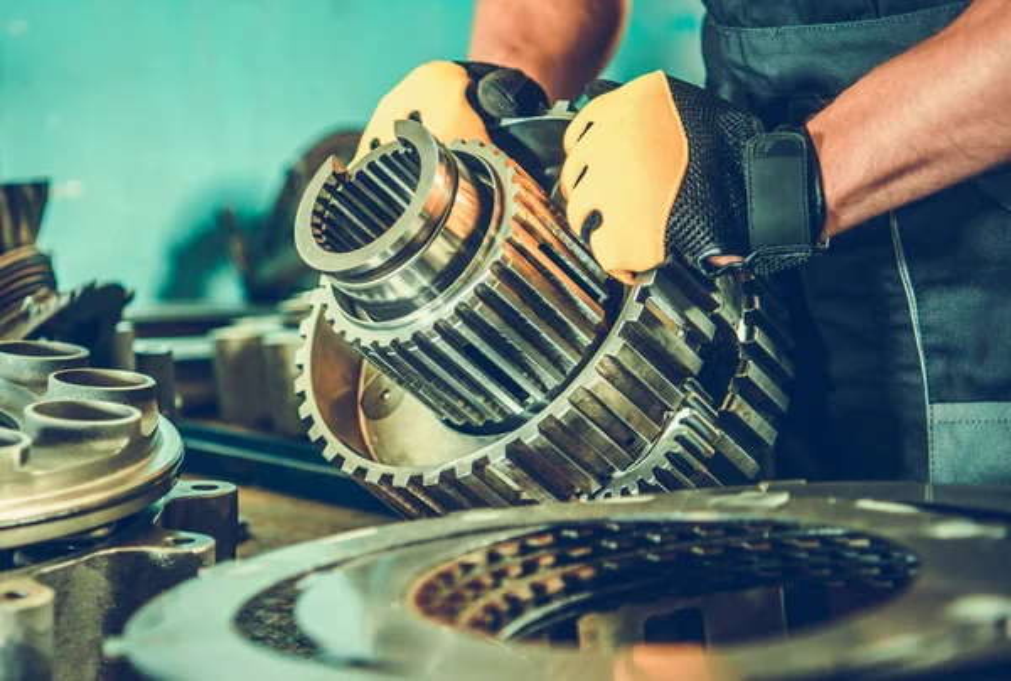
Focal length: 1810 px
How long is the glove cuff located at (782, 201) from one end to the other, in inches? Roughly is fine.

3 inches

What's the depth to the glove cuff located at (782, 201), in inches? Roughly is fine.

43 inches

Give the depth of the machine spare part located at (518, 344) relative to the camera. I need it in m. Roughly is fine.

1.10 meters

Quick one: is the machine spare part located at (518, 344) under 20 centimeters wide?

no

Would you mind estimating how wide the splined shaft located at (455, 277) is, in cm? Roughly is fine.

15 centimeters

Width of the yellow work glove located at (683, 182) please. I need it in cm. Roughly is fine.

11 centimeters

